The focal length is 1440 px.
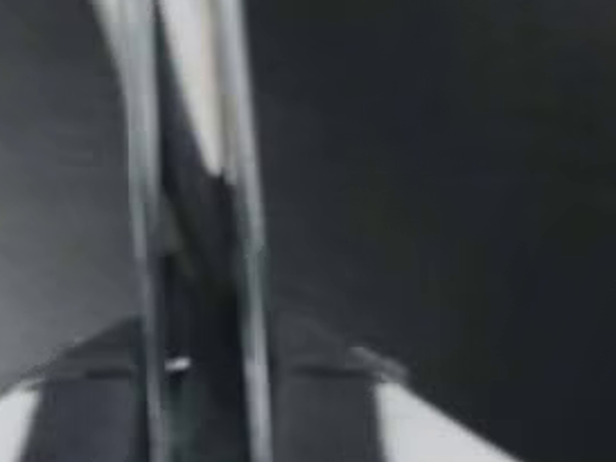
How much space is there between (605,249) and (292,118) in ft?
0.20

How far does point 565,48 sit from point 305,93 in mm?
46

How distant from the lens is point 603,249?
9.72 inches

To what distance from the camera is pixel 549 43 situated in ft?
0.84

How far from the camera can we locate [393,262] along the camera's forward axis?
253 millimetres

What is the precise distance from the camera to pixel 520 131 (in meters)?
0.25

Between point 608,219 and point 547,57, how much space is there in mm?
31

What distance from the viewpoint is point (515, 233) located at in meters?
0.25

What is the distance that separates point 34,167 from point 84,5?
1.29 inches

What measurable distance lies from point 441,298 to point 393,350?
0.040ft

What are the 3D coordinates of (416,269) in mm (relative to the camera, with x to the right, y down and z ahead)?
(19, 7, 252)

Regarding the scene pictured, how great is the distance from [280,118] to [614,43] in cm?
5.9

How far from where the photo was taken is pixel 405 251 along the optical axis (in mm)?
253

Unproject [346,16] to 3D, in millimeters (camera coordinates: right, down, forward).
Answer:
(7, -38, 264)

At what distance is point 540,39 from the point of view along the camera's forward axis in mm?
257

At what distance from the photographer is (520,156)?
253 millimetres

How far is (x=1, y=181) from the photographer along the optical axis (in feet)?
0.89

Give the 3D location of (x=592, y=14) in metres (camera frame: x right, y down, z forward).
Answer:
(0.049, -0.037, 0.256)
